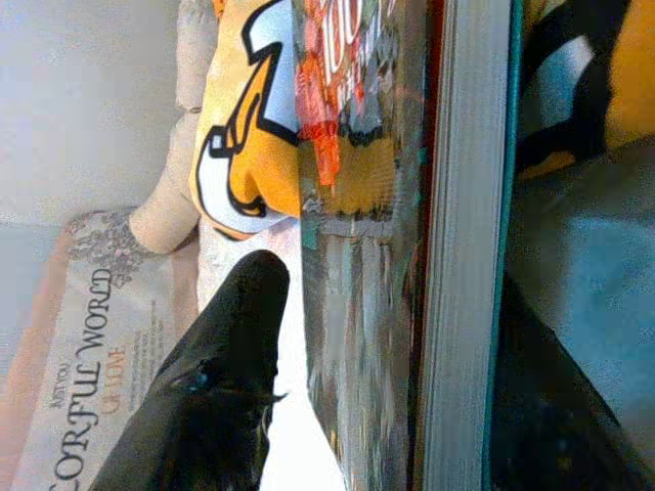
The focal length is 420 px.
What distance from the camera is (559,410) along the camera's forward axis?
0.202ft

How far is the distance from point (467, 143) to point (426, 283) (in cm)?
2.2

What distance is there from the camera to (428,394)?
0.066 metres

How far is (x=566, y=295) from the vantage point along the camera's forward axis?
9.0 centimetres

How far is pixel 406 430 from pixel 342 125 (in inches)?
3.02

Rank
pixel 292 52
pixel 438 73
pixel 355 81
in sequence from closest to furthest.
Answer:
pixel 438 73, pixel 355 81, pixel 292 52

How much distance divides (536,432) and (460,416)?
11 mm

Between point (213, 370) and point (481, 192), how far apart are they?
0.161ft

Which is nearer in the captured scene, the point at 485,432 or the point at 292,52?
the point at 485,432

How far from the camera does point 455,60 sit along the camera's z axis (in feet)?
0.197

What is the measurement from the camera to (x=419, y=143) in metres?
0.064

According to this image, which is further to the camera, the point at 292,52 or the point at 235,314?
the point at 292,52

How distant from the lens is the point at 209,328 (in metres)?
0.072

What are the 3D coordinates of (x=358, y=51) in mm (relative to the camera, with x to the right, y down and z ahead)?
(7, -43, 92)

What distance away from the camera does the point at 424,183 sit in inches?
2.49

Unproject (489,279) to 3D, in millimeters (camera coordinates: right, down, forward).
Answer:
(25, 5, 64)

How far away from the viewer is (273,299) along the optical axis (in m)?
0.088

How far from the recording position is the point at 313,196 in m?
0.156

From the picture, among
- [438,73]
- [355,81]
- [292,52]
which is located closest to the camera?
[438,73]

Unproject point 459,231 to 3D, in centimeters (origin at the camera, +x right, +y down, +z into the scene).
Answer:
(2.0, -0.2, 6.3)

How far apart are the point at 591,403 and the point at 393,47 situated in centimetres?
6.4

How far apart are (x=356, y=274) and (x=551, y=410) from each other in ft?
0.168

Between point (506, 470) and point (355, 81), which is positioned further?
point (355, 81)
